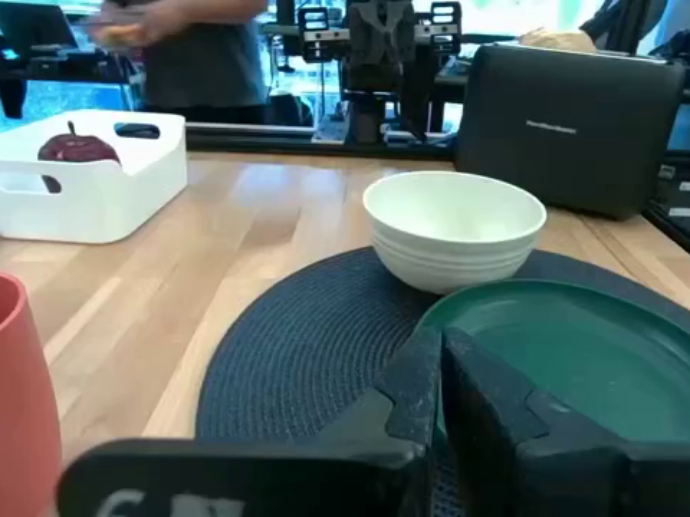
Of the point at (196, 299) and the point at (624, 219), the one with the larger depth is the point at (624, 219).
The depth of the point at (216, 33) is eighty-seven centimetres.
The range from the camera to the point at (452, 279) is thirty-five centimetres.
